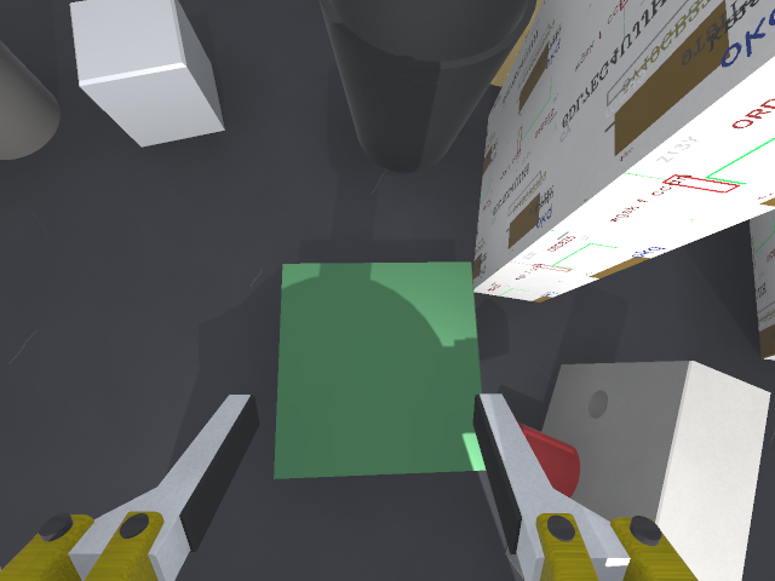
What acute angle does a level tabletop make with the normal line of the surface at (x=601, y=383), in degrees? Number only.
0
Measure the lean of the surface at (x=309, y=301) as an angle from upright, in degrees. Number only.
90
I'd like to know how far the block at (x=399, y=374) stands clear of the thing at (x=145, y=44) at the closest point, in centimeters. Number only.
10.2
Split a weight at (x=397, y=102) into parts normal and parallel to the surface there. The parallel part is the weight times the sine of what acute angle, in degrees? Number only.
82
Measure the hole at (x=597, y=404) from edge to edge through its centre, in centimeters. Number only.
1.2
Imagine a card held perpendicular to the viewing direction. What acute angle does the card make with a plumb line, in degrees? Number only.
77
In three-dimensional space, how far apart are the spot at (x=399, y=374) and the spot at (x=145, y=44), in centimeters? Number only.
18.3
